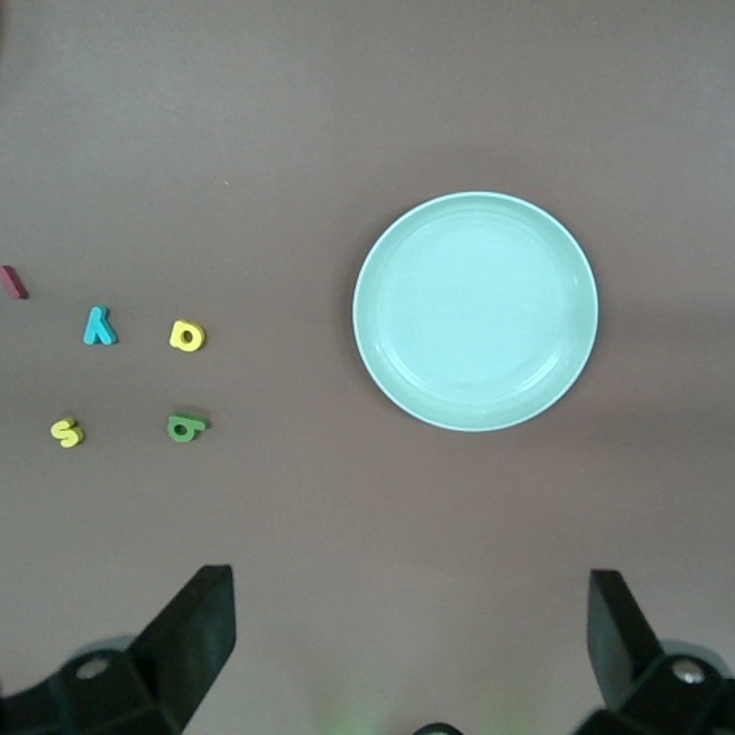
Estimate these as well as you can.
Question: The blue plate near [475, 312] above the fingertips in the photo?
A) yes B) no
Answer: A)

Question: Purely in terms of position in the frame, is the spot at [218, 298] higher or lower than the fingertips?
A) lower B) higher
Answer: B)

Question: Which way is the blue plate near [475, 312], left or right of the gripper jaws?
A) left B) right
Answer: B)

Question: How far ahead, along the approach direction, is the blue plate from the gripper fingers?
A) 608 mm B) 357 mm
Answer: B)

